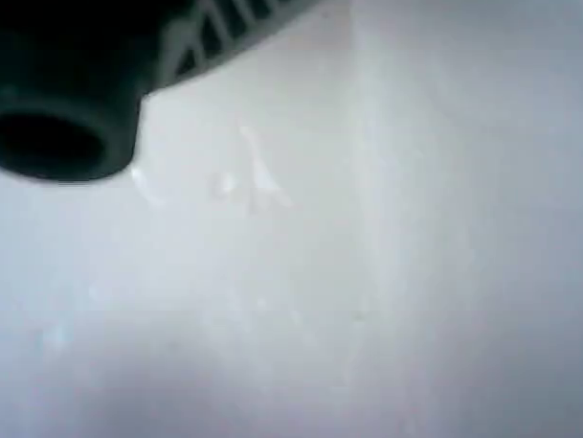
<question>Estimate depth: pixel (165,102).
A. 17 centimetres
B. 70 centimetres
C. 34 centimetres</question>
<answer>A</answer>
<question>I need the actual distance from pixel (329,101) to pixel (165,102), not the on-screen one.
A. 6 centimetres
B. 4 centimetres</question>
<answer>A</answer>
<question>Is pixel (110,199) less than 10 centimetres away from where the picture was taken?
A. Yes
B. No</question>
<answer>B</answer>
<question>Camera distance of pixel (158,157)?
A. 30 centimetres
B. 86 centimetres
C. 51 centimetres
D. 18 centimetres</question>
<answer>D</answer>
